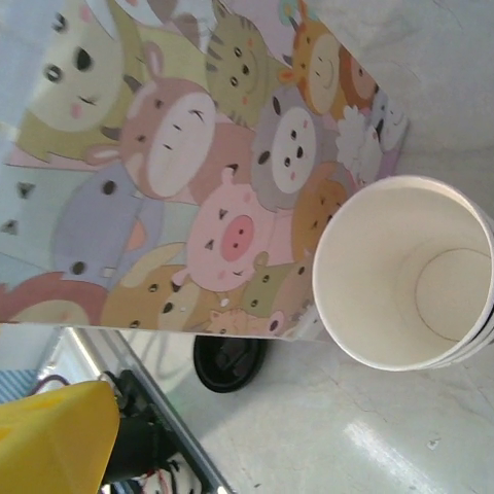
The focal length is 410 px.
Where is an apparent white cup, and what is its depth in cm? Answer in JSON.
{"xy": [407, 277], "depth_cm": 29.0}
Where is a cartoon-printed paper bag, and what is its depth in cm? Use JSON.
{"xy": [175, 164], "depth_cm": 18.3}
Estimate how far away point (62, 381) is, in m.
0.602
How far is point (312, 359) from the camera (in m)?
0.365
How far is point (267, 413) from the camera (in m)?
0.381
